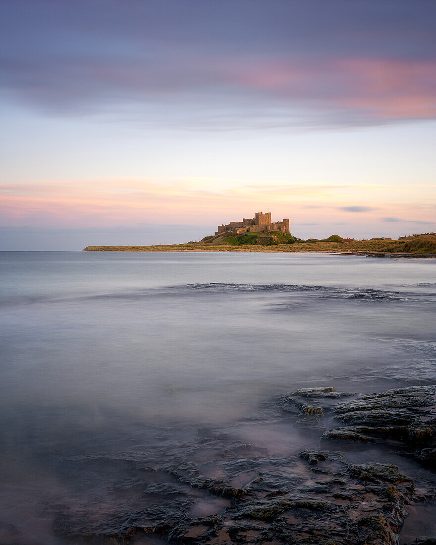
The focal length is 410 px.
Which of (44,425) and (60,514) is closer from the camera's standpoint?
(60,514)

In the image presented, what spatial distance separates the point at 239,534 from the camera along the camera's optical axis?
283cm

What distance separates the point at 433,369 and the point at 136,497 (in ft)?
17.9

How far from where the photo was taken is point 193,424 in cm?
490

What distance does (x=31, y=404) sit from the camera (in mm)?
5773

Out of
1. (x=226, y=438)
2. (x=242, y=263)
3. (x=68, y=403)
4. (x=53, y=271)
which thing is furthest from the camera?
(x=242, y=263)

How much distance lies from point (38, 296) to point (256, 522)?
21.8 meters

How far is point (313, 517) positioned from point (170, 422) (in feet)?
7.94

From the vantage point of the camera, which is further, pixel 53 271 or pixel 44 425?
pixel 53 271

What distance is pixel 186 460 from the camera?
13.0 feet

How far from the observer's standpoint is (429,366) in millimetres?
7000

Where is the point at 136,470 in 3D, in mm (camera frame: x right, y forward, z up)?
(-770, 3814, -1864)

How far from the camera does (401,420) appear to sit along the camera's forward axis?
440 cm

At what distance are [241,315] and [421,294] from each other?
1017 centimetres

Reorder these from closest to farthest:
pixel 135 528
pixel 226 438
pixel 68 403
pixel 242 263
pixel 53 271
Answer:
pixel 135 528
pixel 226 438
pixel 68 403
pixel 53 271
pixel 242 263

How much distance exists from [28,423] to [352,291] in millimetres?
19059

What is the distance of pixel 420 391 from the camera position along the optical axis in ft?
17.4

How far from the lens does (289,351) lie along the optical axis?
8.70m

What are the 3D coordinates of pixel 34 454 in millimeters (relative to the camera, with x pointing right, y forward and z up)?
(-1930, 4270, -1909)

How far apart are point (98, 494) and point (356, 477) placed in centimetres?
221

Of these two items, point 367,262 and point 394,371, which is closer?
point 394,371

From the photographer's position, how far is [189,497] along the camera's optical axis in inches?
131

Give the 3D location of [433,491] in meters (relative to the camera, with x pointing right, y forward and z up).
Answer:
(1.75, 3.30, -1.78)
